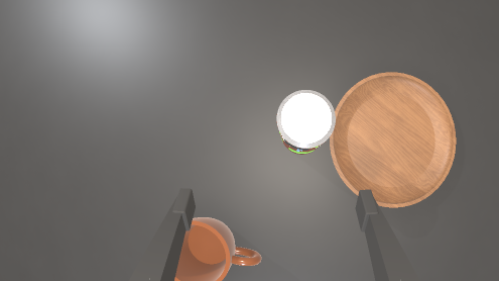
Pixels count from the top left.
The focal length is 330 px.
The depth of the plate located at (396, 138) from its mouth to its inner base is 15 mm.
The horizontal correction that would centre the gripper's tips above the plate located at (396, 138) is 149 mm.
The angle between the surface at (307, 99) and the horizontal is 0 deg.
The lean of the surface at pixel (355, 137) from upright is 90 deg.
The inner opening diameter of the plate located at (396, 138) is 165 mm.
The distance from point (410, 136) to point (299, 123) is 200 mm.
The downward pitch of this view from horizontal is 81 deg.
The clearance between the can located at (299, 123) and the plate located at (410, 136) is 7 mm.
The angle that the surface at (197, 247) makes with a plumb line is 90 deg.
